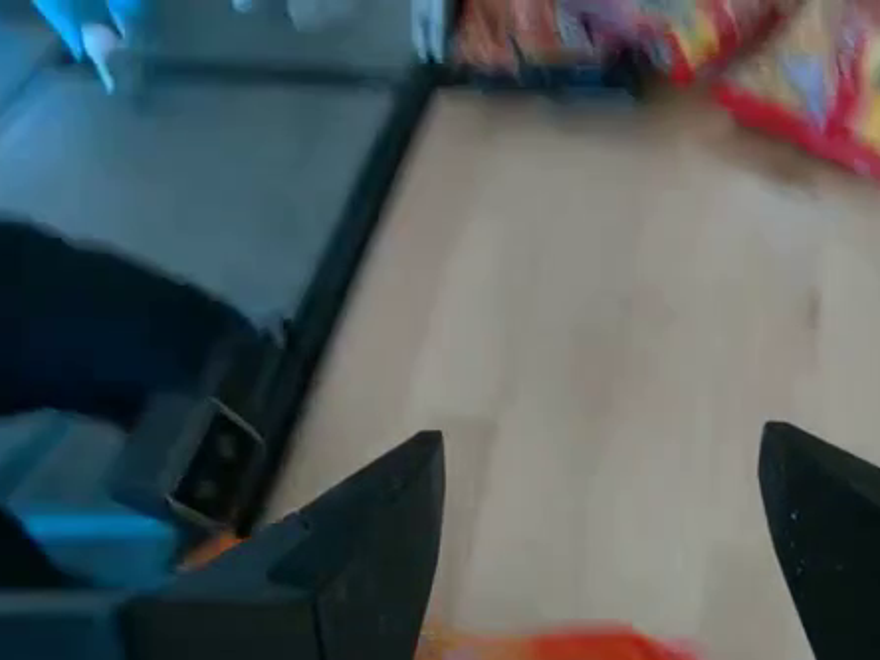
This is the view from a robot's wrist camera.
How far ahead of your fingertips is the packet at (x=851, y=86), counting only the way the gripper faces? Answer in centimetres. 27.9 centimetres or so.
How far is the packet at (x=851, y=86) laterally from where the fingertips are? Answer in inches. 6.2 inches right.
